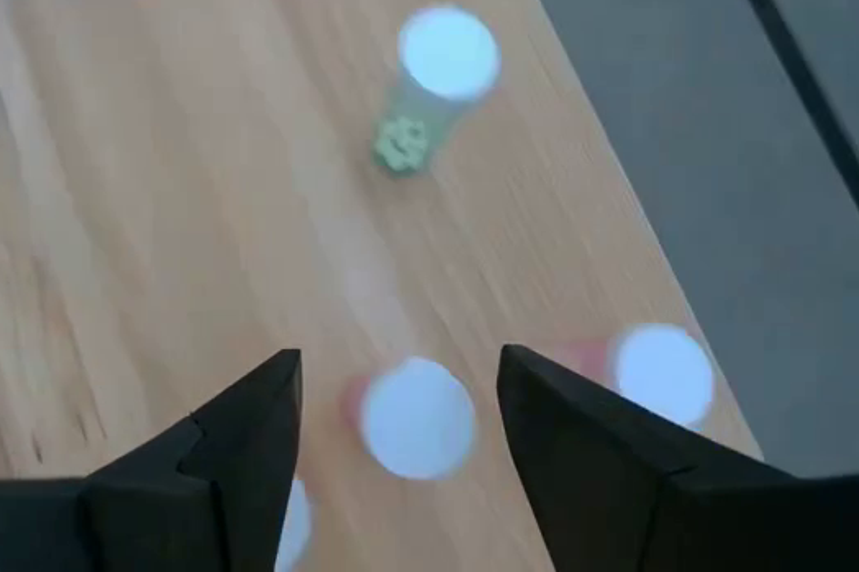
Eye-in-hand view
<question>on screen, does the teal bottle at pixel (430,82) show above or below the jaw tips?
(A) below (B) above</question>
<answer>(B)</answer>
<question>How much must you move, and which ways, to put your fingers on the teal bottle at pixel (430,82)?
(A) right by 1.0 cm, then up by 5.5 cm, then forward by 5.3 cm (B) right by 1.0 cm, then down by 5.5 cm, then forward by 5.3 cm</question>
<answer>(A)</answer>
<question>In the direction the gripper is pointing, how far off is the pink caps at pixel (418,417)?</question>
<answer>0.7 cm</answer>
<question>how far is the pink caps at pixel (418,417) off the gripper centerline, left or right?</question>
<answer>right by 0.5 cm</answer>
